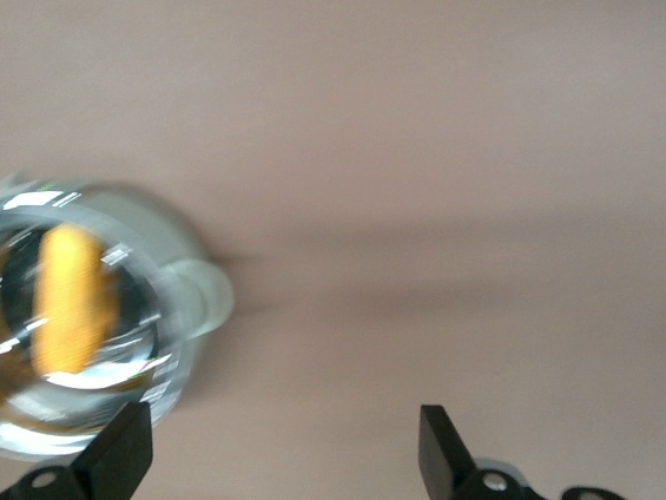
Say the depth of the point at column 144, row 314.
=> Its depth is about 47.2 cm.
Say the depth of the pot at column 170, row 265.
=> Its depth is about 42.4 cm.
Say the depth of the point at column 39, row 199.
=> Its depth is about 37.9 cm.
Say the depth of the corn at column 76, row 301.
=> Its depth is about 43.7 cm.
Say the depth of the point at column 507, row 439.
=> Its depth is about 61.1 cm.
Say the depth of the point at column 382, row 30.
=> Its depth is about 47.4 cm.
